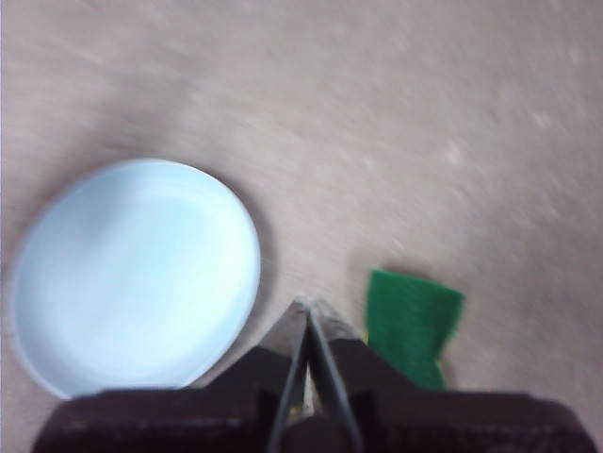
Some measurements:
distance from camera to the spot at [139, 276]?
approximately 34.8 centimeters
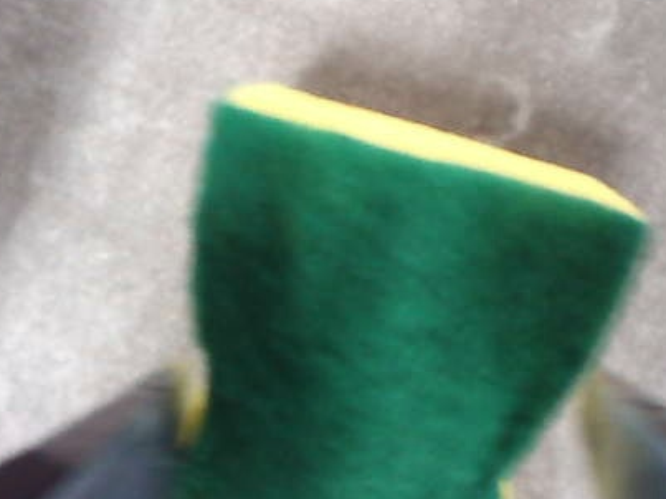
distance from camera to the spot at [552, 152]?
approximately 13.8 centimeters
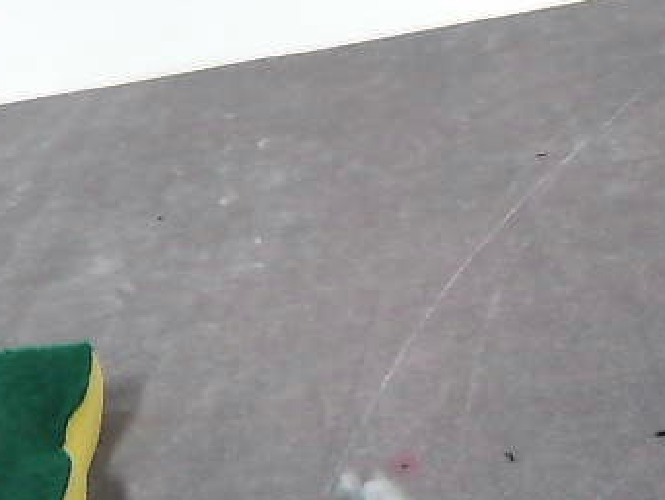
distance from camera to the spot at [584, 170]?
approximately 47.5 centimeters
